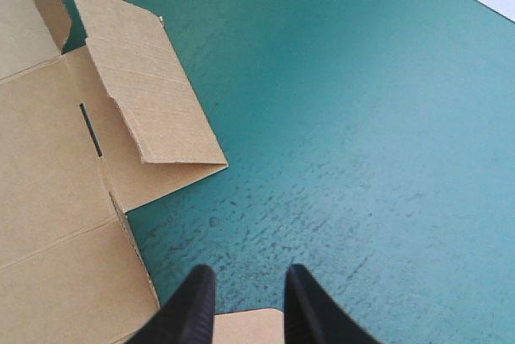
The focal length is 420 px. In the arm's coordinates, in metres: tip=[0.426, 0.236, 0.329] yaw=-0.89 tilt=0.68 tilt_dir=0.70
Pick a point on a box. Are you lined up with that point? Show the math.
Box: pixel (40, 213)
Where the gripper would land, going straight down: (245, 314)
Offset right in the picture ≈ -0.185 m
Offset up in the picture ≈ 0.084 m
Picture right, in the arm's axes = (cos(yaw), sin(yaw)) = (cos(-0.89), sin(-0.89)) = (0.629, -0.777)
Picture up, in the arm's axes = (-sin(yaw), cos(yaw)) = (0.777, 0.629)
Move = offset right × picture right + offset up × picture up = -0.185 × (0.629, -0.777) + 0.084 × (0.777, 0.629) = (-0.051, 0.197) m
Goal = tip + move = (0.426, 0.236) + (-0.051, 0.197) = (0.375, 0.433) m
Distance to move = √((-0.051)² + 0.197²) = 0.203 m
Lined up (within 0.02 m)? 0.203 ≥ 0.02, so no
